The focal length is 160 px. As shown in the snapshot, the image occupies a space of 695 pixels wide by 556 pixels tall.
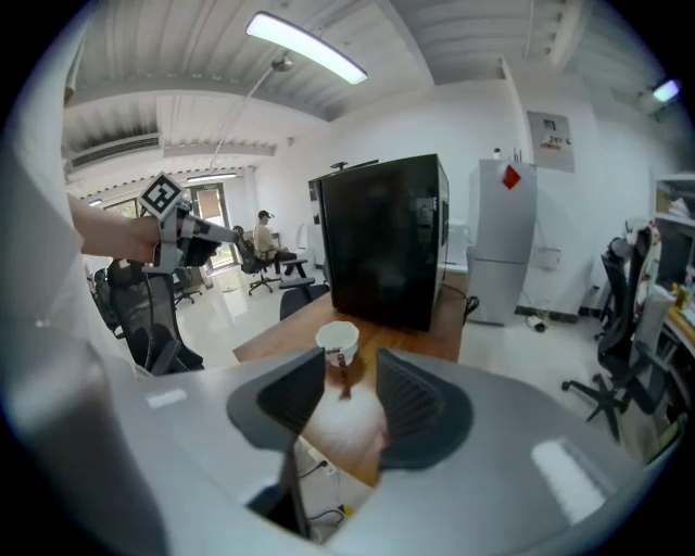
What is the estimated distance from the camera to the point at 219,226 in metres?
0.242

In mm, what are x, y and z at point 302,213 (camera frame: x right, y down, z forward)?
(-961, -1161, 3112)

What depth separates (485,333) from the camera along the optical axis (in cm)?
119.2

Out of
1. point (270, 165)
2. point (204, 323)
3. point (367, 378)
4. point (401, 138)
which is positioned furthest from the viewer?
point (270, 165)

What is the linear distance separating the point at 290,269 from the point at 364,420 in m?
2.958

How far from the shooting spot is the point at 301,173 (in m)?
2.810

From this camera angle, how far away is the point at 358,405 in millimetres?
280

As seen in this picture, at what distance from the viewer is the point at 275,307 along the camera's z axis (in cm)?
215.7

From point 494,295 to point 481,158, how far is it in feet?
4.684

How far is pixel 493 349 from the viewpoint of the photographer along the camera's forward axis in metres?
1.022

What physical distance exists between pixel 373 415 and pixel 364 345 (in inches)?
7.90

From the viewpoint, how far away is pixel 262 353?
433 mm

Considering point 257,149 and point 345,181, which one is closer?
point 345,181

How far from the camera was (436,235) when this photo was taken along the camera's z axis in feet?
1.119

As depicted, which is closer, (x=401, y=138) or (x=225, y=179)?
(x=401, y=138)

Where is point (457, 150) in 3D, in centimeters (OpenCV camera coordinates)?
(118.0, -132.6, 135.5)

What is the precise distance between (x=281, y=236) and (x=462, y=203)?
12.046ft

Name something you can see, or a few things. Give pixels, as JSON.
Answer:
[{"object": "spoon", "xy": [345, 380]}]
